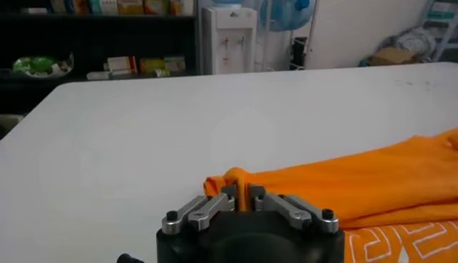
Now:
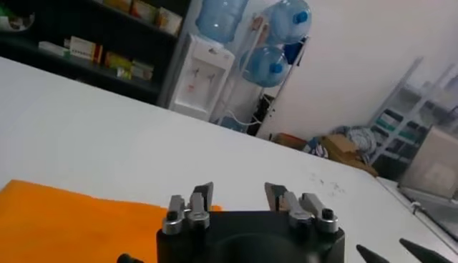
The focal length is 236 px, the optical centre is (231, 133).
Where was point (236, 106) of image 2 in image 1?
[272, 62]
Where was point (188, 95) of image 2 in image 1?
[225, 68]
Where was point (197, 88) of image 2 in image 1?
[231, 58]
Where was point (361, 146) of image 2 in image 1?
[418, 50]
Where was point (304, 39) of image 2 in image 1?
out of view
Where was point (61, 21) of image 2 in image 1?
[93, 49]
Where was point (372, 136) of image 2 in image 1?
[428, 34]
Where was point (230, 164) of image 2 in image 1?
[320, 96]
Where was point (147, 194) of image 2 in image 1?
[276, 134]
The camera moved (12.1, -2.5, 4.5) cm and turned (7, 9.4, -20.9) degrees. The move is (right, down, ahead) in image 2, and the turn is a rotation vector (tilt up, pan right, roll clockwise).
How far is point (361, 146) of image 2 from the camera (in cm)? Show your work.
Match in image 1: (418, 50)
Lens distortion: small
Without the rotation = (418, 50) rotated by (-7, -9.4, 20.9) degrees = (370, 144)
Parallax in x = 370 - 361 = 9 px, too small to triangulate
Depth ≈ 235.7 cm
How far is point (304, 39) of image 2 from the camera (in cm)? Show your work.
Match in image 1: out of view, so can't triangulate
Depth ≈ 157.8 cm
